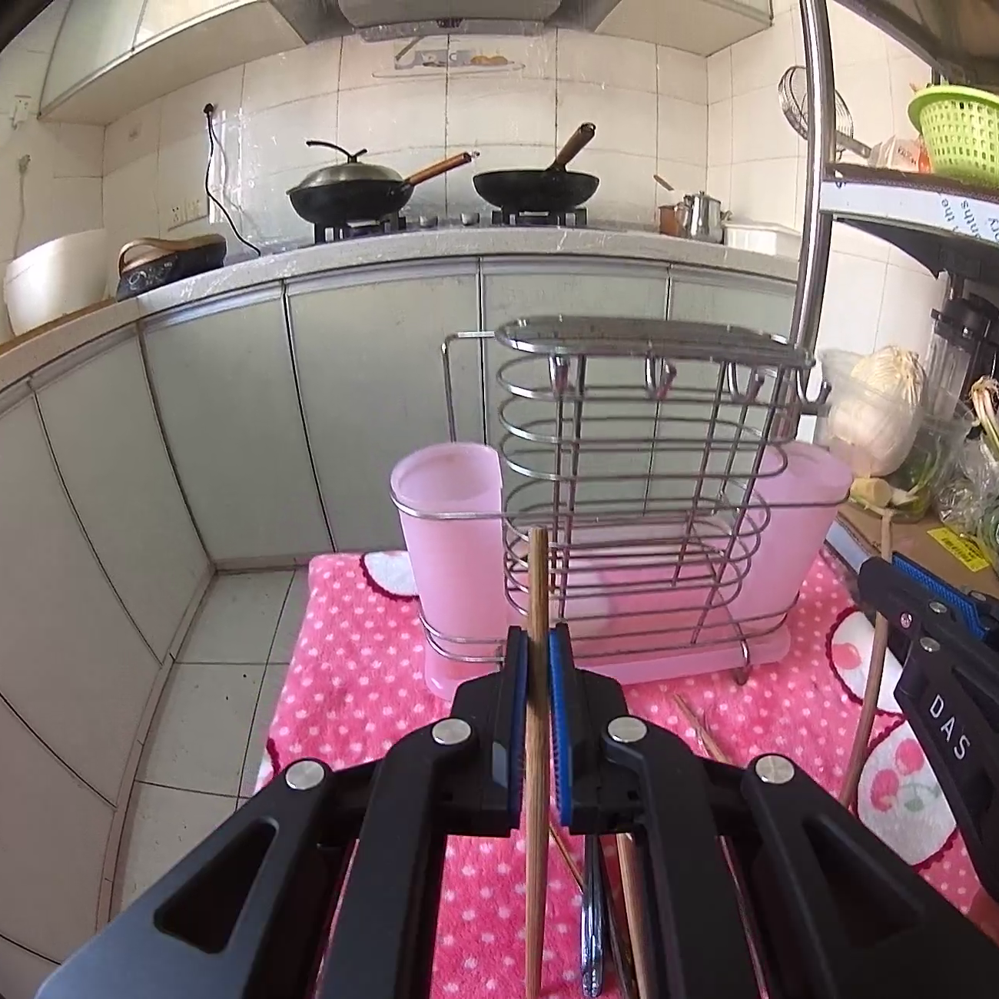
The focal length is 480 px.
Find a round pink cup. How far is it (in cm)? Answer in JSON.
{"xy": [446, 530], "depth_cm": 23.8}
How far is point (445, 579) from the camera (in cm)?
26.2
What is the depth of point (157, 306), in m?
0.689
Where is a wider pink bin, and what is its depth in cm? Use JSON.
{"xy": [805, 499], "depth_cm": 24.7}
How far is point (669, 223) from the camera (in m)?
1.182
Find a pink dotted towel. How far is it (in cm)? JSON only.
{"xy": [360, 677], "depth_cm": 32.5}
